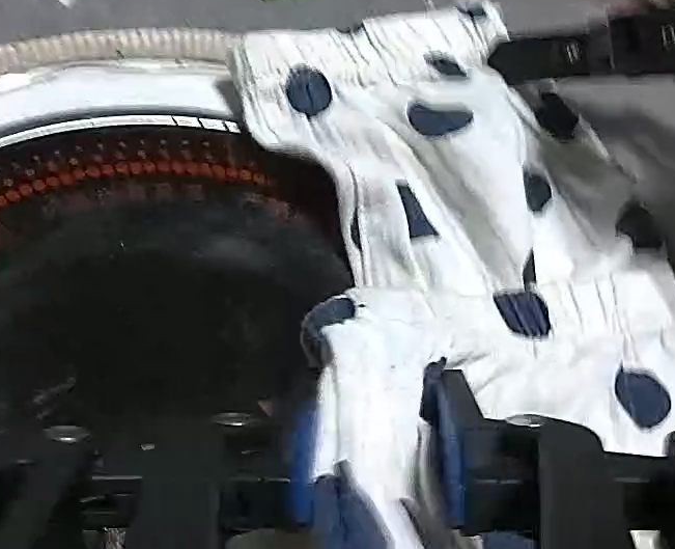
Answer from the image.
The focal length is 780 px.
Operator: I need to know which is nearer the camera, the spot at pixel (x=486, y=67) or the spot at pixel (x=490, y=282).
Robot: The spot at pixel (x=490, y=282)
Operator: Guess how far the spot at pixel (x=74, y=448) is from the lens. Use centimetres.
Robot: 9.3 centimeters
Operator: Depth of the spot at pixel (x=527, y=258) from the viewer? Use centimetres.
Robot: 21.4 centimeters
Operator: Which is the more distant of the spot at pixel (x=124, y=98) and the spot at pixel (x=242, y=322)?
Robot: The spot at pixel (x=124, y=98)
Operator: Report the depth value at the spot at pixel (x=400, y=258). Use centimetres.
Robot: 20.8 centimeters
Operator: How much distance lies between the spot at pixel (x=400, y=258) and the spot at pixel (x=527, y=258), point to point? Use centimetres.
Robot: 3.7 centimeters
